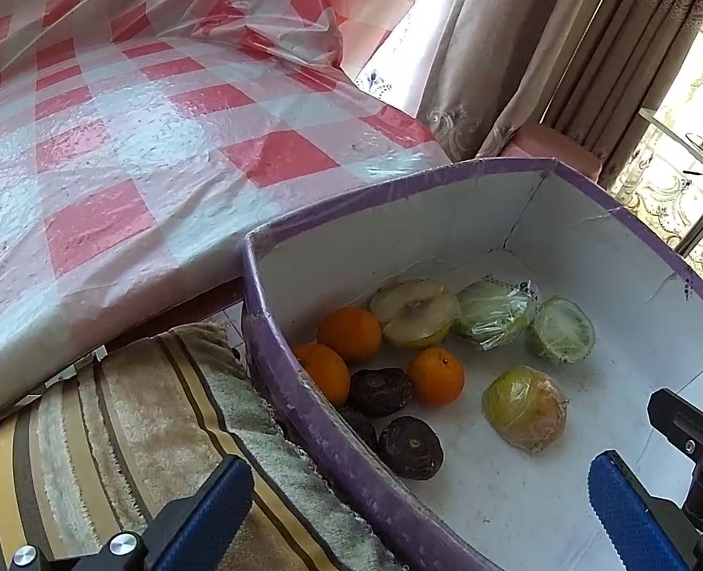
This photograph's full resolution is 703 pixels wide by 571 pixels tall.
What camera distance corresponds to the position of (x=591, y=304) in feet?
1.129

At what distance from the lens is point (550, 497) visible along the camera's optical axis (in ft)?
0.723

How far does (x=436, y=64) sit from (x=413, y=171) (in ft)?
2.969

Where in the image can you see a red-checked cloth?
(56, 137)

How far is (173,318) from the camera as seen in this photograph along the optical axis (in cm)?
18.2

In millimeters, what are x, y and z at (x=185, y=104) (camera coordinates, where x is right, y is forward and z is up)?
(-132, 276, 142)

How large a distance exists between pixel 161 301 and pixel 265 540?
0.107m

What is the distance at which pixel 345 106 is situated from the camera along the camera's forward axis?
0.306 meters

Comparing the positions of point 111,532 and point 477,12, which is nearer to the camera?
point 111,532

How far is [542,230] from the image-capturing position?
363mm

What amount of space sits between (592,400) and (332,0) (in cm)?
44.2

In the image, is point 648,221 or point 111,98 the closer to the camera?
point 111,98

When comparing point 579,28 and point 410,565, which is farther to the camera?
point 579,28

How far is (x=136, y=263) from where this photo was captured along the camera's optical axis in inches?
6.36

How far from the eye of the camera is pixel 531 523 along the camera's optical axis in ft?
0.680

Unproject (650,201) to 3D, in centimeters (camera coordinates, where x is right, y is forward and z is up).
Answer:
(126.2, 139.7, 42.1)

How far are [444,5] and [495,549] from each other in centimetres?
112.9

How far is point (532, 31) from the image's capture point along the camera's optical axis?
32.43 inches

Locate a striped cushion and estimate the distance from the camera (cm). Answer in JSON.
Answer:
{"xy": [88, 434], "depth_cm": 10.9}
